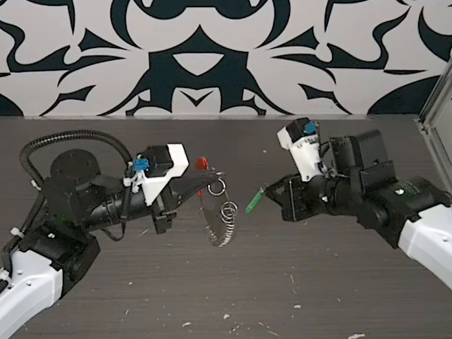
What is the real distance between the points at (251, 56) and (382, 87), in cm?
35.0
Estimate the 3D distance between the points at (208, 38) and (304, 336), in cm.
66.3
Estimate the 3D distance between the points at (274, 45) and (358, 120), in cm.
32.7
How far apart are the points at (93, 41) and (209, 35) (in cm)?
26.6
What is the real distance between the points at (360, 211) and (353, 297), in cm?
39.9
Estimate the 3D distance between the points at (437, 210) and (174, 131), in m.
0.796
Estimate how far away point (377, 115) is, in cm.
128.2
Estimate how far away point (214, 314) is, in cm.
91.7
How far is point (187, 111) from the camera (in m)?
1.266
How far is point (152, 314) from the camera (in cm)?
91.9
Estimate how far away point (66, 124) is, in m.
1.250
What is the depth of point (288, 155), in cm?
74.1
